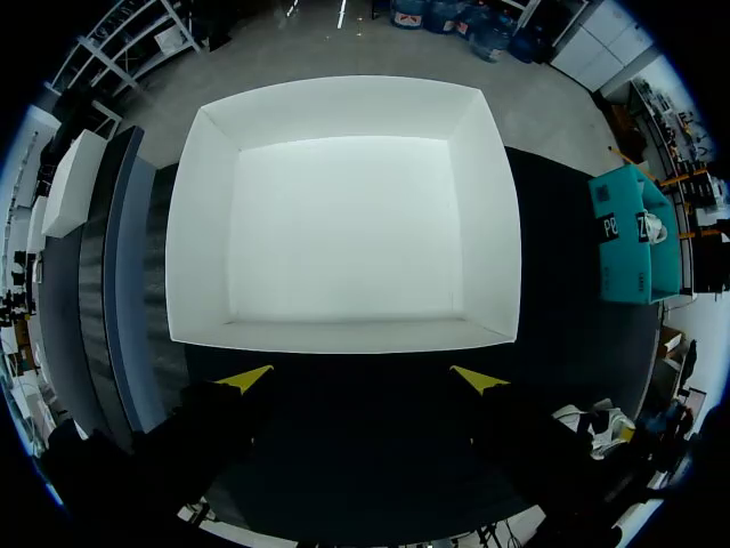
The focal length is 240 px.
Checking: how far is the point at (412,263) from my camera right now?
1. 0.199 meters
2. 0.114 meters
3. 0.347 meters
3
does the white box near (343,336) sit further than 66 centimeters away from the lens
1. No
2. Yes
1
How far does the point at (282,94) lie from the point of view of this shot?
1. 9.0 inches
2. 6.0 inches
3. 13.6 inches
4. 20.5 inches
1
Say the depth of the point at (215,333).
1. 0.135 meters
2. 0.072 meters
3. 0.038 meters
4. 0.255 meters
4
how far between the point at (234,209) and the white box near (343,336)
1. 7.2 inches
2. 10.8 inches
2
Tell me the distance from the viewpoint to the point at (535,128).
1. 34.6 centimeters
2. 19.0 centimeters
1
